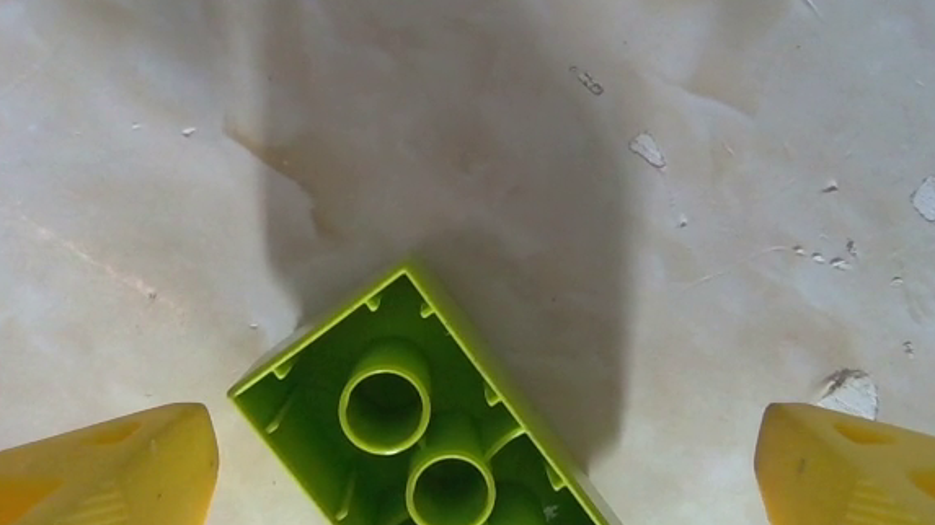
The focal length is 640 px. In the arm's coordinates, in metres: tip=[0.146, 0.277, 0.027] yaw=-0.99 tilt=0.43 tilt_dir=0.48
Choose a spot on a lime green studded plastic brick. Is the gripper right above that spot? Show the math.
Lime green studded plastic brick: at (389, 411)
Going straight down, the gripper lands at: (487, 427)
Error right in the picture ~ -0.015 m
Error up in the picture ~ 0.001 m
Picture right, in the arm's axes = (cos(yaw), sin(yaw)) = (cos(-0.99), sin(-0.99)) = (0.549, -0.836)
Picture up, in the arm's axes = (-sin(yaw), cos(yaw)) = (0.836, 0.549)
Move = error right * picture right + error up * picture up = -0.015 * (0.549, -0.836) + 0.001 * (0.836, 0.549) = (-0.007, 0.013) m
Target = tip + move = (0.146, 0.277) + (-0.007, 0.013) = (0.139, 0.290) m
Distance to move = sqrt((-0.007)**2 + 0.013**2) = 0.015 m
Lined up (within 0.02 m)? 0.015 < 0.02, so yes
